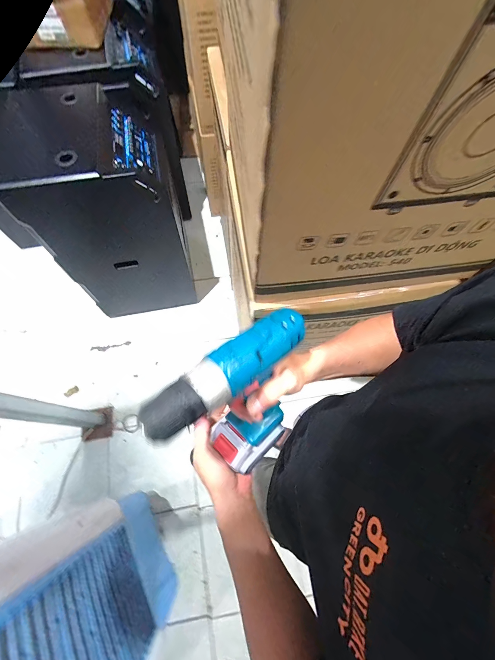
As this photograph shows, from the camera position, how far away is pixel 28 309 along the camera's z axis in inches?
63.78

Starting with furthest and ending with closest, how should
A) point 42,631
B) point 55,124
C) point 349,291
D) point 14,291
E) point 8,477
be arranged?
point 14,291 → point 8,477 → point 55,124 → point 349,291 → point 42,631

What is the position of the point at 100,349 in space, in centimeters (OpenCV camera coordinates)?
(-82.2, 11.0, 153.1)

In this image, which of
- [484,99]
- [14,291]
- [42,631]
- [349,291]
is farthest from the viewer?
[14,291]

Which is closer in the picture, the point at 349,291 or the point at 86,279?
the point at 349,291

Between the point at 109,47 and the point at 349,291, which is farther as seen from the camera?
the point at 109,47

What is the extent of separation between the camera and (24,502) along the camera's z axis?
4.096 ft

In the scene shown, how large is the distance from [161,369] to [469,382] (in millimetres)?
1448

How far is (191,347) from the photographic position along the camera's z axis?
1.508 metres

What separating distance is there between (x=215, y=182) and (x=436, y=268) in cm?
136.8

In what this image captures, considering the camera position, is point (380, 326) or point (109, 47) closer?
point (380, 326)

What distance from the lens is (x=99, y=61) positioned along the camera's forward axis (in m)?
1.064

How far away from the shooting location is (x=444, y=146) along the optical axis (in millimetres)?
353

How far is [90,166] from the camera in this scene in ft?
2.850

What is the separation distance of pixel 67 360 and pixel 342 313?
1.449 metres

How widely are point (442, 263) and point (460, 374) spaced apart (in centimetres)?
50.4

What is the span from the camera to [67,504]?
3.929ft

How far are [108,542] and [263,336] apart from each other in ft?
2.523

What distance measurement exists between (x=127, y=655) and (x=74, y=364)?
1.244 m

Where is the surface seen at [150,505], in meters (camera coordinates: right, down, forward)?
(-0.433, 0.783, 1.207)

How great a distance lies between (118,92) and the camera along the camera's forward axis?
1106mm

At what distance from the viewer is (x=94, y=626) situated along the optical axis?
524 mm

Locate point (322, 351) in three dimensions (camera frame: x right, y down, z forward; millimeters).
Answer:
(100, 30, 376)
